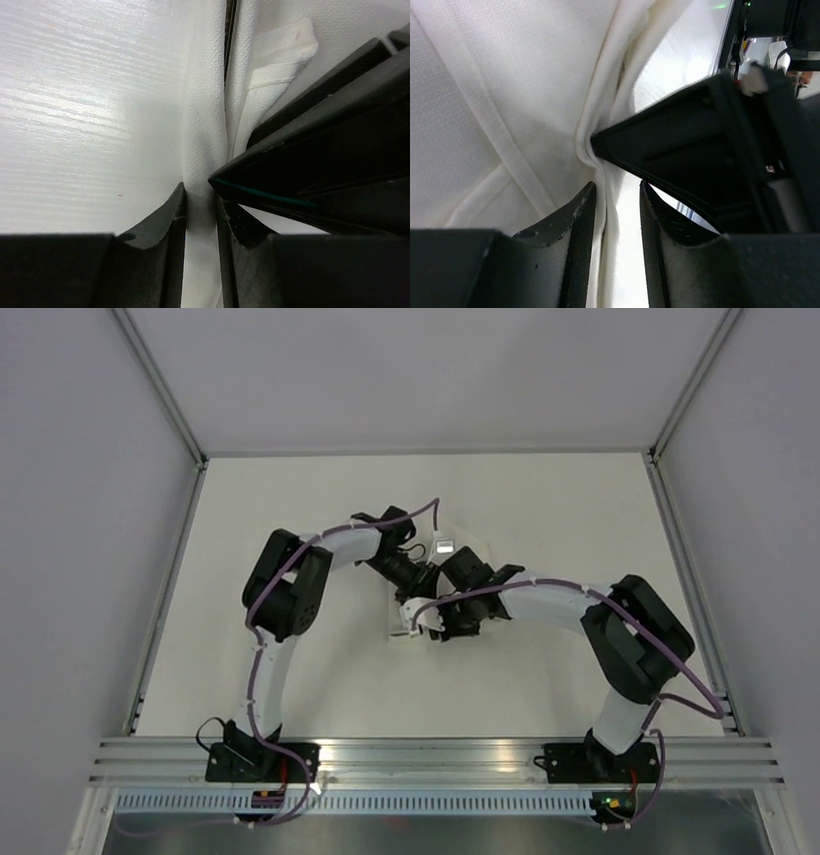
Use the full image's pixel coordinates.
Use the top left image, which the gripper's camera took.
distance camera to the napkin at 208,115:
125 mm
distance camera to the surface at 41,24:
112 mm
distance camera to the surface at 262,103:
131 mm
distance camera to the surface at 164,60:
126 mm
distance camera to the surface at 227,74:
127 mm
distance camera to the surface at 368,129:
68 mm
